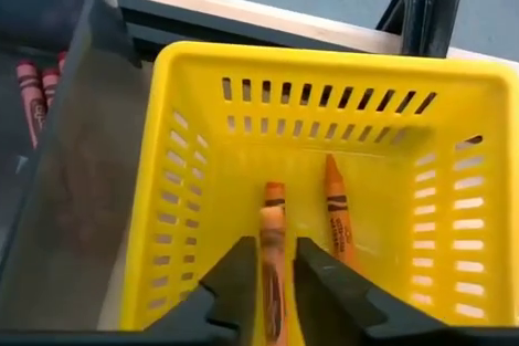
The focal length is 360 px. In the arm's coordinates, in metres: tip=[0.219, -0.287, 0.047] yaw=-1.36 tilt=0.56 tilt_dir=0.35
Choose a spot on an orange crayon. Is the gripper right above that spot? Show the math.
Orange crayon: pixel (273, 239)
Going straight down, the gripper lands at: (282, 258)
Gap right in the image ≈ -0.004 m
Gap up in the image ≈ 0.007 m
Image right, in the arm's axes = (cos(yaw), sin(yaw)) = (cos(-1.36), sin(-1.36)) = (0.209, -0.978)
Image up, in the arm's axes = (-sin(yaw), cos(yaw)) = (0.978, 0.209)
Move = gap right × image right + gap up × image up = -0.004 × (0.209, -0.978) + 0.007 × (0.978, 0.209) = (0.006, 0.005) m
Target = tip + move = (0.219, -0.287) + (0.006, 0.005) = (0.225, -0.282) m
Length of the move = √(0.006² + 0.005²) = 0.008 m
Lined up (within 0.02 m)? 0.008 < 0.02, so yes
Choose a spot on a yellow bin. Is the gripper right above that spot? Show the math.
Yellow bin: pixel (448, 221)
Going straight down, the gripper lands at: (282, 258)
Gap right in the image ≈ 0.061 m
Gap up in the image ≈ 0.013 m
Image right, in the arm's axes = (cos(yaw), sin(yaw)) = (cos(-1.36), sin(-1.36)) = (0.209, -0.978)
Image up, in the arm's axes = (-sin(yaw), cos(yaw)) = (0.978, 0.209)
Move = gap right × image right + gap up × image up = 0.061 × (0.209, -0.978) + 0.013 × (0.978, 0.209) = (0.025, -0.057) m
Target = tip + move = (0.219, -0.287) + (0.025, -0.057) = (0.244, -0.344) m
Length of the move = √(0.025² + (-0.057)²) = 0.062 m
Lined up (within 0.02 m)? 0.062 ≥ 0.02, so no
